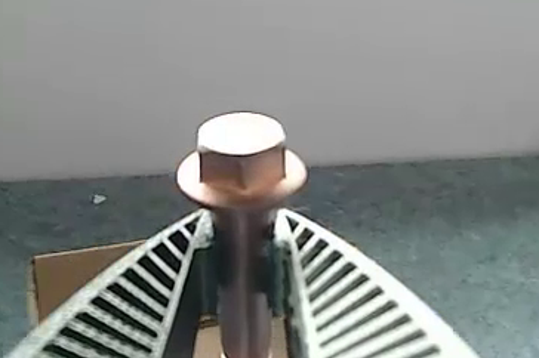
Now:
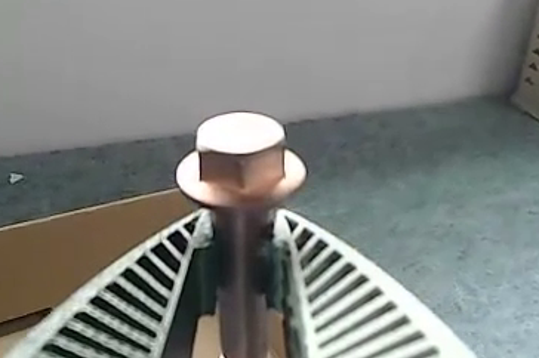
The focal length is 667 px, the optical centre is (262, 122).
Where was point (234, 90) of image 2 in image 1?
[312, 128]
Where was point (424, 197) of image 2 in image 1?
[497, 252]
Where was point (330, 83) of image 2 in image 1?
[408, 127]
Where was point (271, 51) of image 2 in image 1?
[352, 92]
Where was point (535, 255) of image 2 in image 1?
out of view
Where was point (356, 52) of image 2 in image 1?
[436, 98]
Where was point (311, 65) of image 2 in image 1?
[390, 108]
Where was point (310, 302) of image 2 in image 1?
on the gripper
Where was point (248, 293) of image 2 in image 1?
on the gripper
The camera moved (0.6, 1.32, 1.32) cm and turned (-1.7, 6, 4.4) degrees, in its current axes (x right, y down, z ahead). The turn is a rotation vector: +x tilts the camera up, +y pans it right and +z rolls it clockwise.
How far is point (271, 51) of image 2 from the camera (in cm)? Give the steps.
Match in image 1: (352, 92)
Lens distortion: small
Corrected for the turn = (352, 92) rotated by (1.7, -6, -4.4) degrees = (278, 68)
Disparity in y = 68 − 51 = 17 px
Pixels from centre = 68 − 122 = -54 px
Depth = (focal length × move down − pixels from centre × move ahead) ÷ disparity = (667 × 1.32 − (-54) × 1.32) ÷ 17 = (880.44 − (-71.28)) ÷ 17 = 951.72 ÷ 17 = 56.0 cm
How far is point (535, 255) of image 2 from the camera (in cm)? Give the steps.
Match in image 1: out of view, so can't triangulate
Estimated depth ≈ 46.9 cm
